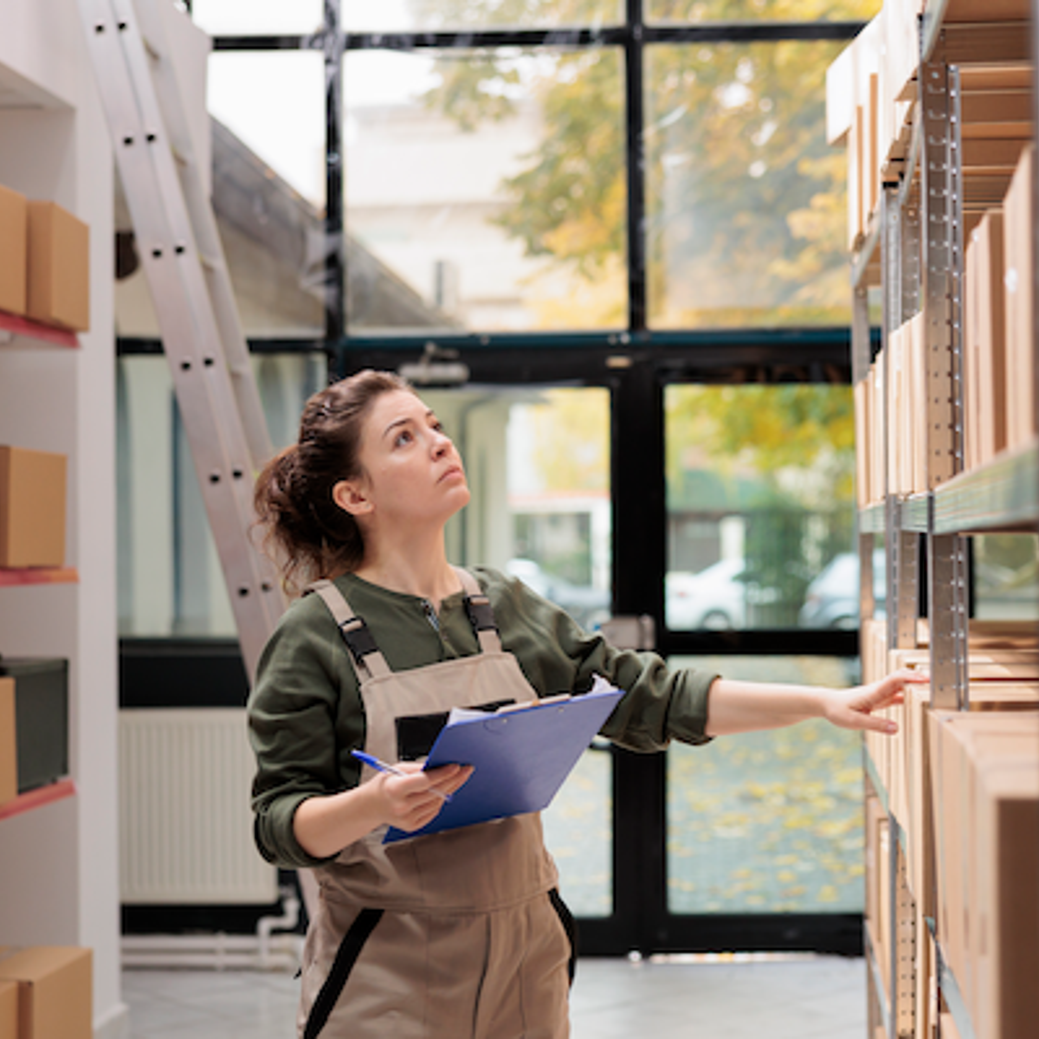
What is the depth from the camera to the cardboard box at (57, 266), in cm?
299.0
